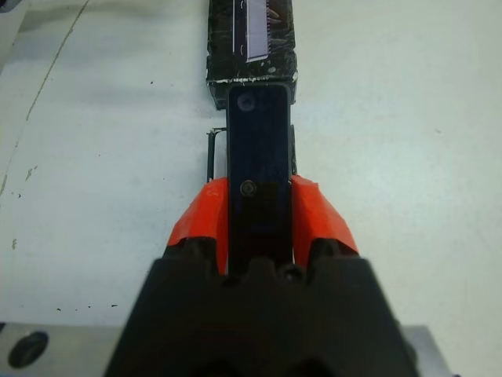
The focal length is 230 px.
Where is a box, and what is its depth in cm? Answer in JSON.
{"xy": [249, 31], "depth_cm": 13.9}
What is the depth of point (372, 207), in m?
0.132
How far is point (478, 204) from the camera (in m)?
0.127
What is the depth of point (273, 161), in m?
0.106
